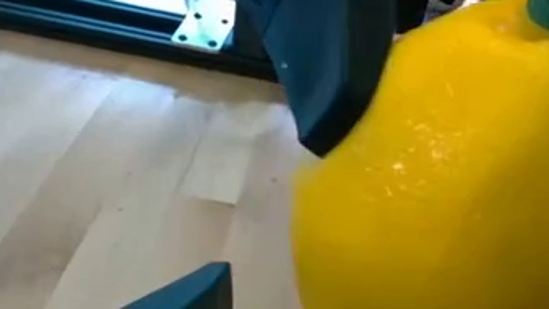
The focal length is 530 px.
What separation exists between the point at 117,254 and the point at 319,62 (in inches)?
12.85

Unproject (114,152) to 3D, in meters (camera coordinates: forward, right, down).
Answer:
(0.458, -0.130, -0.001)

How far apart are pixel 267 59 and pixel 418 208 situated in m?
0.522

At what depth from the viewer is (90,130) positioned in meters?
0.476

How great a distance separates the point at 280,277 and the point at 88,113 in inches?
9.51

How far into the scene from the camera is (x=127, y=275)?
359mm

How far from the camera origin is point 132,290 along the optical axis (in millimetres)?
351

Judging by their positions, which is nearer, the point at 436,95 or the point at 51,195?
the point at 436,95

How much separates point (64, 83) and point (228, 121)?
0.513 ft

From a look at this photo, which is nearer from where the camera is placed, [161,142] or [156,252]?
[156,252]

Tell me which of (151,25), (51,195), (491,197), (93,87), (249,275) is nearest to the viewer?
(491,197)

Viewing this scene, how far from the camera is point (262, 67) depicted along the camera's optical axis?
56.6 centimetres

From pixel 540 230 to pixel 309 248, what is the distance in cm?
3.1

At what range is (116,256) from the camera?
14.61 inches

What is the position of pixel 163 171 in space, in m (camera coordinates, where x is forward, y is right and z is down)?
(0.444, -0.089, 0.015)

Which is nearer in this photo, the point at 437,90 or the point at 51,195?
the point at 437,90

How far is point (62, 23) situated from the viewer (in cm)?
58.0

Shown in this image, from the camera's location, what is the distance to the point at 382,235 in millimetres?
64

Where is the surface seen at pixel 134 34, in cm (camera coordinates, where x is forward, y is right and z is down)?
(57.8, -14.2, -12.2)

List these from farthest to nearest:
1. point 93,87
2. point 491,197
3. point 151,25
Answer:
point 151,25
point 93,87
point 491,197

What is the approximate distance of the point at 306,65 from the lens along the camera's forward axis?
82 millimetres

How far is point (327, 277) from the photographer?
0.232 feet
